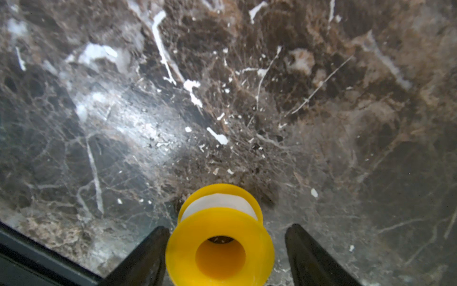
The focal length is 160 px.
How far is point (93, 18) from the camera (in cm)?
7.9
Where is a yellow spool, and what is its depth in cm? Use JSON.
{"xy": [202, 262], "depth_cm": 8.9}
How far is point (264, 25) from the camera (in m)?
0.083
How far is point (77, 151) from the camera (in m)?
0.094
